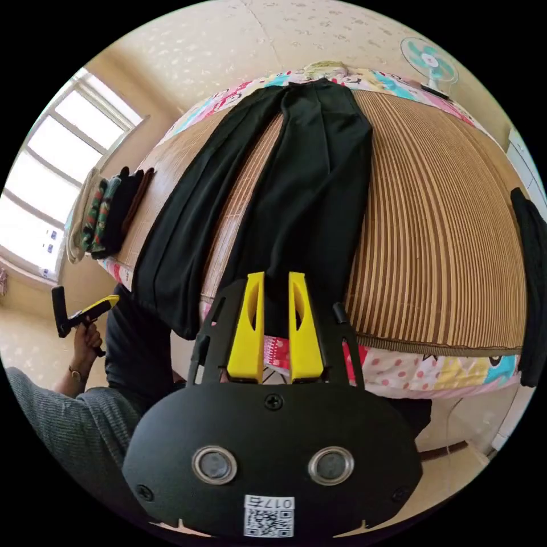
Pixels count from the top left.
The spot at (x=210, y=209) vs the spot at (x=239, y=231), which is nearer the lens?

the spot at (x=239, y=231)

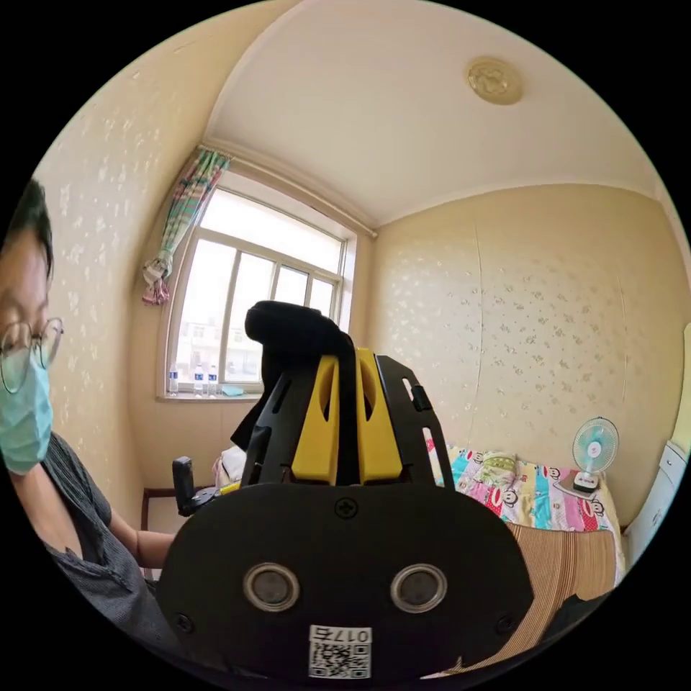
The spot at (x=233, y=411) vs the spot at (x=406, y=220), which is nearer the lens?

the spot at (x=233, y=411)

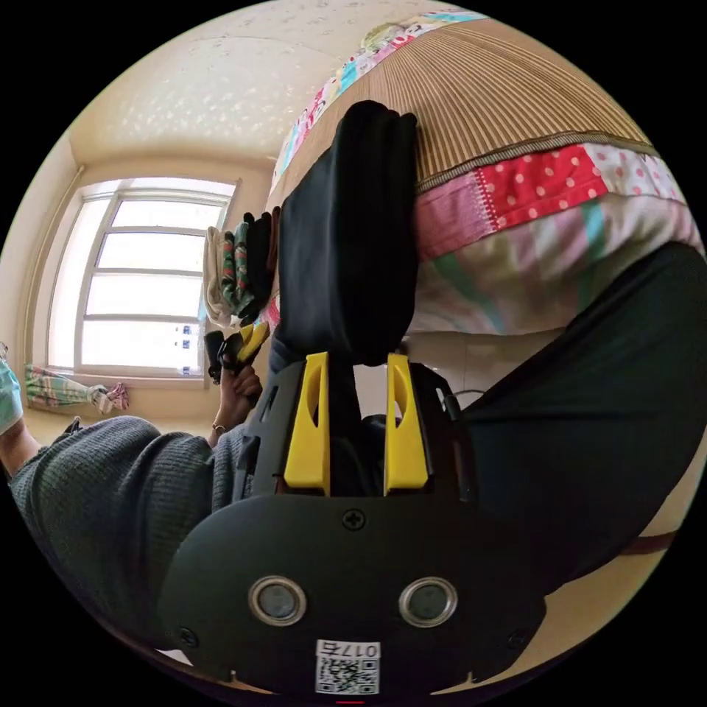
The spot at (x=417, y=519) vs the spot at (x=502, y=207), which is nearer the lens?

the spot at (x=417, y=519)

